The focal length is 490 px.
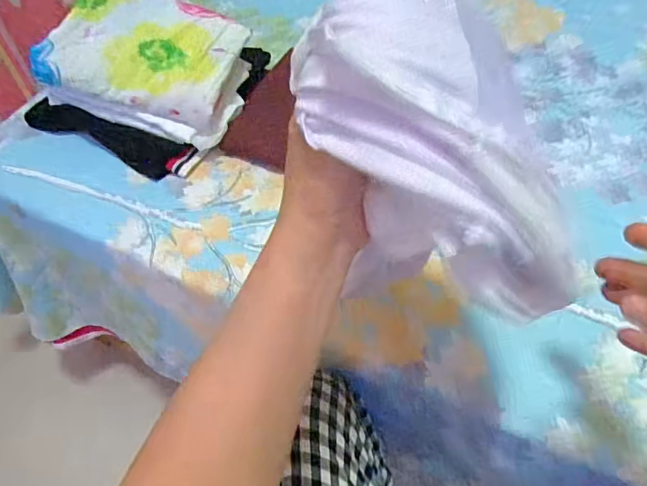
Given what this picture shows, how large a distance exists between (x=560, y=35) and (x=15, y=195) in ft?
2.814

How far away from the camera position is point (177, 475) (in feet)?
0.826

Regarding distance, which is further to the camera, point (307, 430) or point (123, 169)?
point (123, 169)

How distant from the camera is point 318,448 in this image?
0.460 m

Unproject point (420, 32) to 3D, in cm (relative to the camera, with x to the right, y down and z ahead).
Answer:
(4.5, -9.8, 23.3)

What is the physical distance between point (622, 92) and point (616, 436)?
0.513m

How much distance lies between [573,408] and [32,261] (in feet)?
2.471

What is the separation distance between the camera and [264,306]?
267 millimetres

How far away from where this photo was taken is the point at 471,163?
232 millimetres

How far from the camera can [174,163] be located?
2.038 feet

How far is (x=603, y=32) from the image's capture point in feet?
2.689

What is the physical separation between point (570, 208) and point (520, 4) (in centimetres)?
47.7

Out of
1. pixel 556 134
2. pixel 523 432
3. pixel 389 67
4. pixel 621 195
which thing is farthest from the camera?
pixel 556 134

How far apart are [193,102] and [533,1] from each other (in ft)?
2.145

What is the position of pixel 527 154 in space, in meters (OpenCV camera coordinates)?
(0.260, -0.114, 0.647)

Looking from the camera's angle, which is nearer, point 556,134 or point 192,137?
point 192,137

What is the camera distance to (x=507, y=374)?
1.509 ft

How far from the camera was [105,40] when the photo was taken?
0.614 metres

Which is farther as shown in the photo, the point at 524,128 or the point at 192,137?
the point at 524,128

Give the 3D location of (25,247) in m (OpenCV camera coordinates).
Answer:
(-0.460, 0.006, 0.732)

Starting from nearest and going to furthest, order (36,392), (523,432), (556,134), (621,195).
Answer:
1. (523,432)
2. (621,195)
3. (556,134)
4. (36,392)

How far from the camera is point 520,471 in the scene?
1.571 feet

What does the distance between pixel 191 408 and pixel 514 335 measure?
1.061 feet
